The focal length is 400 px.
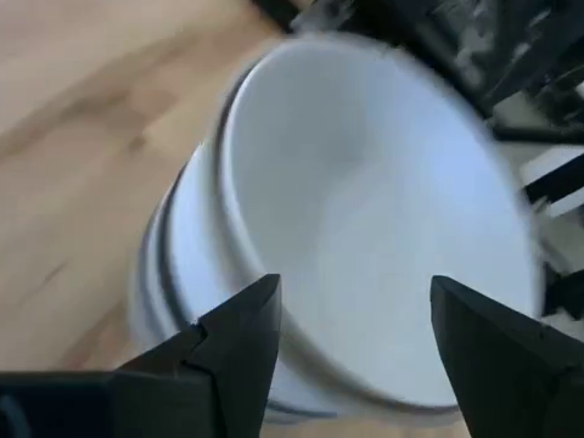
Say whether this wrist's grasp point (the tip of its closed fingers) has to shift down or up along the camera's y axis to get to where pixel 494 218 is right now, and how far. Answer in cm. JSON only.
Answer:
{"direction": "up", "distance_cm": 2.0}

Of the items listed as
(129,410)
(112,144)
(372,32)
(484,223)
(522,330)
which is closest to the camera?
(129,410)

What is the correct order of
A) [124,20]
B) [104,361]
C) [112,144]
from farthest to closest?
[124,20], [112,144], [104,361]

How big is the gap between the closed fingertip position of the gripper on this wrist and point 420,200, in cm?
11.4

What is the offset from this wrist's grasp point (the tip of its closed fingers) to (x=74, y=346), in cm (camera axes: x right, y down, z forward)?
(-13.3, 4.8, 10.8)

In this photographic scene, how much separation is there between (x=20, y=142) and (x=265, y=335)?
244mm

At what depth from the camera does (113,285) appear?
0.244 m

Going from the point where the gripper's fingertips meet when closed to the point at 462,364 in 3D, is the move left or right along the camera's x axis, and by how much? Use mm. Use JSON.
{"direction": "right", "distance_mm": 19}

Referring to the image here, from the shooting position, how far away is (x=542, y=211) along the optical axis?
0.582 meters

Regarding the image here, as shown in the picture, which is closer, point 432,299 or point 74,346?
point 432,299

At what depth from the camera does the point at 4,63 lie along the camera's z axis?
275mm

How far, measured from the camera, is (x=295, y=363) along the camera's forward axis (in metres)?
0.115

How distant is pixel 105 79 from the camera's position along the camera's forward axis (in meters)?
0.321

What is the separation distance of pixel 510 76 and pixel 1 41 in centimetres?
32.0

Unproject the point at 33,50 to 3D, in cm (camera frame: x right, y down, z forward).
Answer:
(-18.4, -12.0, 29.4)

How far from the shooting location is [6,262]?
0.218 metres

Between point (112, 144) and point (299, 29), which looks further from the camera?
point (299, 29)

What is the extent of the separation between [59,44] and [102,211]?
5.71 inches

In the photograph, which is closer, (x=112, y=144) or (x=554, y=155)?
(x=112, y=144)

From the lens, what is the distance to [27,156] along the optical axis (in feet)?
0.831

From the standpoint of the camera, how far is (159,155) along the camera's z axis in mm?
315

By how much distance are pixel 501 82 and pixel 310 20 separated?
1.531 ft

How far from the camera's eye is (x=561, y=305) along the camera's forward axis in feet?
2.224

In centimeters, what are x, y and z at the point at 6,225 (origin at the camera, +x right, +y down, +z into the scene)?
(-15.6, 0.4, 22.7)

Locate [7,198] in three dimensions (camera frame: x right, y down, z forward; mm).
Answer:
(-161, -11, 234)

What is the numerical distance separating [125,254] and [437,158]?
0.650ft

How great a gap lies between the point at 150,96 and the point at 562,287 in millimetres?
740
